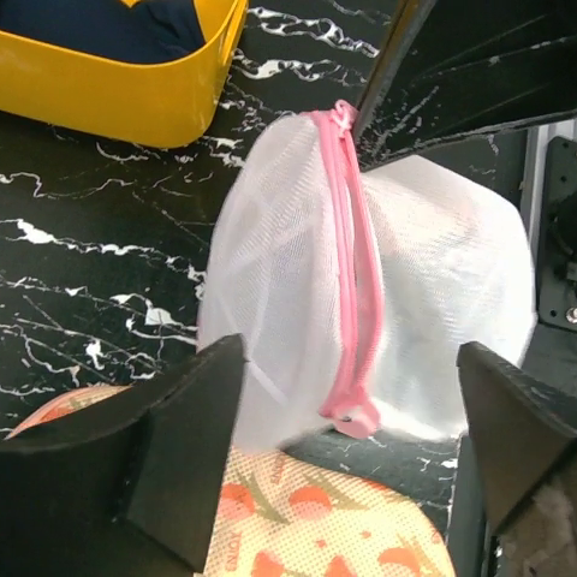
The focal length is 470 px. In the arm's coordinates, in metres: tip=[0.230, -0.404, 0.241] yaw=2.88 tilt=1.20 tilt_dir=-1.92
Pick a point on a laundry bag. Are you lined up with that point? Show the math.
Laundry bag: pixel (355, 279)
Going straight down, the gripper lands at: (347, 358)
Gap right in the picture ≈ 0.001 m
Gap up in the picture ≈ 0.027 m
Picture right, in the arm's axes = (cos(yaw), sin(yaw)) = (cos(2.88), sin(2.88)) = (-0.966, 0.259)
Picture up, in the arm's axes = (-sin(yaw), cos(yaw)) = (-0.259, -0.966)
Move = gap right · picture right + gap up · picture up = 0.001 · (-0.966, 0.259) + 0.027 · (-0.259, -0.966) = (-0.008, -0.026) m
Target = tip + move = (0.230, -0.404) + (-0.008, -0.026) = (0.222, -0.430) m
Length of the move = √((-0.008)² + (-0.026)²) = 0.027 m
Lined up (within 0.02 m)? 0.027 ≥ 0.02, so no
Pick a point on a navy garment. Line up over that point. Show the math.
Navy garment: pixel (158, 30)
Going straight down, the gripper lands at: (347, 358)
Gap right in the picture ≈ -0.132 m
Gap up in the picture ≈ 0.308 m
Picture right, in the arm's axes = (cos(yaw), sin(yaw)) = (cos(2.88), sin(2.88)) = (-0.966, 0.259)
Picture up, in the arm's axes = (-sin(yaw), cos(yaw)) = (-0.259, -0.966)
Move = gap right · picture right + gap up · picture up = -0.132 · (-0.966, 0.259) + 0.308 · (-0.259, -0.966) = (0.048, -0.332) m
Target = tip + move = (0.230, -0.404) + (0.048, -0.332) = (0.278, -0.736) m
Length of the move = √(0.048² + (-0.332)²) = 0.335 m
Already lined up (within 0.02 m)? 0.335 ≥ 0.02, so no
